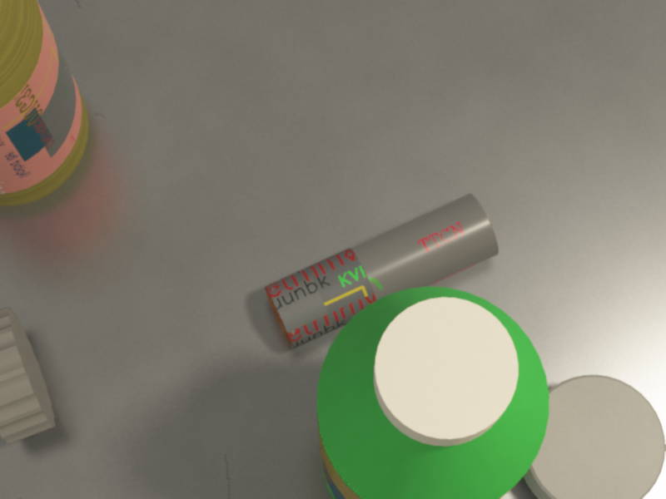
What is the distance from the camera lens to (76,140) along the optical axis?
50.2 cm

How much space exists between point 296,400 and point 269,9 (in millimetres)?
129

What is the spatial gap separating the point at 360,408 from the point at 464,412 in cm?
3.6

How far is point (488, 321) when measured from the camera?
0.341m

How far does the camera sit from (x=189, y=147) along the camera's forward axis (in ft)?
1.695

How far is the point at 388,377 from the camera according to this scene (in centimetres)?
33.8

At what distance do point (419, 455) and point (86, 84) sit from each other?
0.704ft

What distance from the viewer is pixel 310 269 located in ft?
1.606

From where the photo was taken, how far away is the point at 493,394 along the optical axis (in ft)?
1.106

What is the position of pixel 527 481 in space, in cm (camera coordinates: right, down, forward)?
(5.9, 7.0, 48.8)

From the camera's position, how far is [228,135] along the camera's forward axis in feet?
1.698

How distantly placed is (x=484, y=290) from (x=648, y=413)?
0.212ft

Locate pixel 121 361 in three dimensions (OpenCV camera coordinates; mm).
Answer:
(-65, 35, 501)

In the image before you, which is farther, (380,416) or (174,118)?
(174,118)

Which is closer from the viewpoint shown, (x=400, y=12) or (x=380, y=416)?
(x=380, y=416)

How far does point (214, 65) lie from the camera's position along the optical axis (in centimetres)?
52.3

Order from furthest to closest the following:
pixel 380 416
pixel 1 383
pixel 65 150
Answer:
pixel 65 150 → pixel 1 383 → pixel 380 416

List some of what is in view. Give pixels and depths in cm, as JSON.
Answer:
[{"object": "battery", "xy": [382, 269], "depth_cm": 48.6}]
